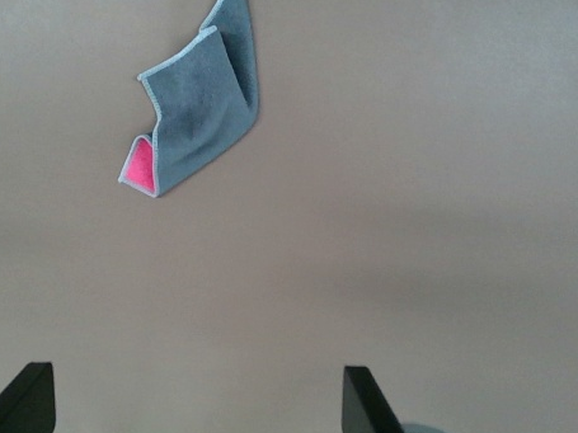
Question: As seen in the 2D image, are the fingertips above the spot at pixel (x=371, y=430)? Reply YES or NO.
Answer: YES

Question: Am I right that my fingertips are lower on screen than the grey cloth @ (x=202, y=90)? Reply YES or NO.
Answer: YES

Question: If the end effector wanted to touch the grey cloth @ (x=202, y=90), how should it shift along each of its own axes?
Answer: Left by 2.2 cm, up by 13.3 cm, forward by 40.1 cm

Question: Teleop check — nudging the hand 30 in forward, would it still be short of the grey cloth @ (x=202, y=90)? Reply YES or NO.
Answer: NO

